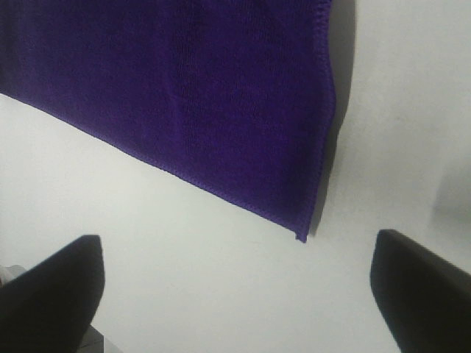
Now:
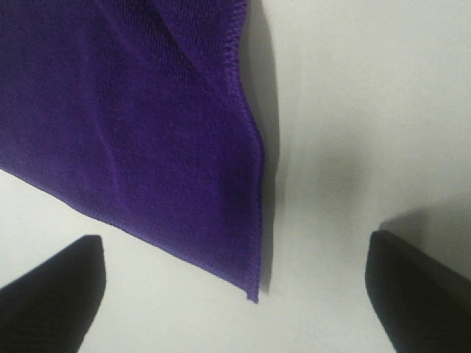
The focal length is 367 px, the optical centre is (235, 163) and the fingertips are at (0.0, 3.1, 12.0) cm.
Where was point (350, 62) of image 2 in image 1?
[430, 32]
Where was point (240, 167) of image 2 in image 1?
[307, 121]
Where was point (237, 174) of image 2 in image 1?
[302, 127]
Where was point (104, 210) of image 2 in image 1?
[159, 157]
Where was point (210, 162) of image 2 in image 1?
[277, 116]
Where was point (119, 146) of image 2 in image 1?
[187, 97]
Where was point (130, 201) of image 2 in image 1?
[189, 149]
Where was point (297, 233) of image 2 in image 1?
[351, 184]
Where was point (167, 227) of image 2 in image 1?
[222, 174]
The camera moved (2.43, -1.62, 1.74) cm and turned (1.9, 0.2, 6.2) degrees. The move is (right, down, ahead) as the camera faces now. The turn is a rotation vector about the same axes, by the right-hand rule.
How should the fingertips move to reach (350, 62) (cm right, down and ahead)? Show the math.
Match in image 1: (430, 32)
Lens distortion: small
With the camera's turn undone = (430, 32) rotated by (-1.9, -0.2, -6.2) degrees = (412, 26)
Disparity in x = 412 - 350 = 62 px
Pixels from centre = 412 - 235 = 177 px
Depth = (focal length * move right - pixels from centre * move ahead) / disparity = (367 * 2.43 - 177 * 1.74) / 62 = (891.81 - 307.98) / 62 = 583.83 / 62 = 9.4 cm
Right of the camera = (x - centre x) * depth / focal length = (350 - 235) * 9.4 / 367 = 2.9 cm
Down from the camera = (y - centre y) * depth / focal length = (62 - 163) * 9.4 / 367 = -2.6 cm
Offset = (right, down, depth) - fingertips = (2.9, -2.6, 9.4) - (0.0, 3.1, 12.0) = (2.9, -5.7, -2.6) cm
Between the fingers? no
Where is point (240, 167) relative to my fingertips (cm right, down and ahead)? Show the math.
Match in image 1: (307, 121)
Lens distortion: small
With the camera's turn undone = (307, 121) rotated by (-1.9, -0.2, -6.2) degrees = (301, 126)
Disparity in x = 301 - 240 = 61 px
Pixels from centre = 301 - 235 = 66 px
Depth = (focal length * move right - pixels from centre * move ahead) / disparity = (367 * 2.43 - 66 * 1.74) / 61 = (891.81 - 114.84) / 61 = 776.97 / 61 = 12.7 cm
Right of the camera = (x - centre x) * depth / focal length = (240 - 235) * 12.7 / 367 = 0.2 cm
Down from the camera = (y - centre y) * depth / focal length = (167 - 163) * 12.7 / 367 = 0.1 cm
Offset = (right, down, depth) - fingertips = (0.2, 0.1, 12.7) - (0.0, 3.1, 12.0) = (0.2, -3.0, 0.7) cm
Between the fingers? no
